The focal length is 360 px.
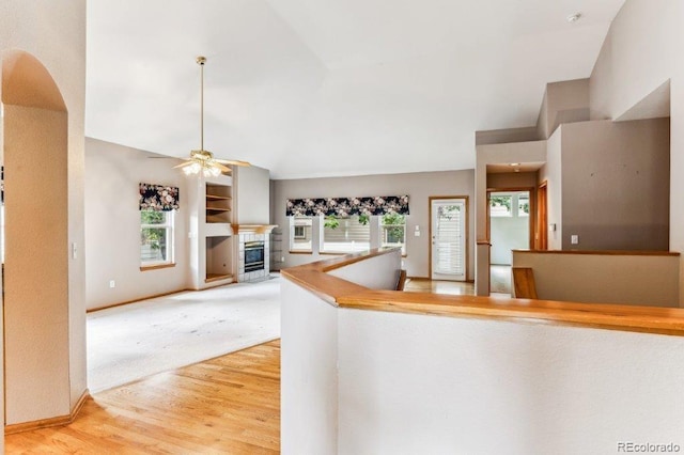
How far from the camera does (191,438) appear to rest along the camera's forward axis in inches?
85.8

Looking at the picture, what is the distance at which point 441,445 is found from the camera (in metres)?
1.06

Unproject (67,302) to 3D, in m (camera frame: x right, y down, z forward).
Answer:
(-1.79, 0.49, 2.35)

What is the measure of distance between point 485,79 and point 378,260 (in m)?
3.66

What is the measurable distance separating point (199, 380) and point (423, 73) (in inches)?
193

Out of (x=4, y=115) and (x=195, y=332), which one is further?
(x=195, y=332)

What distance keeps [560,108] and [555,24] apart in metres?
1.30

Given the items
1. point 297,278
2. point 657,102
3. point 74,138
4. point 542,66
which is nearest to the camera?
point 297,278

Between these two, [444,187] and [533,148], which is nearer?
[533,148]

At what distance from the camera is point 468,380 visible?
103 centimetres

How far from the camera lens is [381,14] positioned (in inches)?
160

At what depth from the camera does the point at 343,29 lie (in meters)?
4.39

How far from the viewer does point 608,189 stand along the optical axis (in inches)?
167

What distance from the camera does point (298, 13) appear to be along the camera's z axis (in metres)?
4.08

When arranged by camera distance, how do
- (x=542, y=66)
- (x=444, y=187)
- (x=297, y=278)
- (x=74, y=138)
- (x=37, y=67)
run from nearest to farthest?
1. (x=297, y=278)
2. (x=37, y=67)
3. (x=74, y=138)
4. (x=542, y=66)
5. (x=444, y=187)

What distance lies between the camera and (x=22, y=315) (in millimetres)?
2242

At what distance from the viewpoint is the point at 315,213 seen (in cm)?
948

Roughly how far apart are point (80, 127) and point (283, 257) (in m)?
7.44

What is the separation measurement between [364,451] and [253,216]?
7.86m

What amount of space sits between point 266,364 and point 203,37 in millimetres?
3638

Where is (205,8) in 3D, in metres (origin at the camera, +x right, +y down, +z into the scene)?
(-1.41, -2.27, 3.71)

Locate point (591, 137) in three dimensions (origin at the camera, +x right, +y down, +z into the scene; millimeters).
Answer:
(2978, -1078, 4285)

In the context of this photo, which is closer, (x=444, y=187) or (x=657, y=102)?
(x=657, y=102)
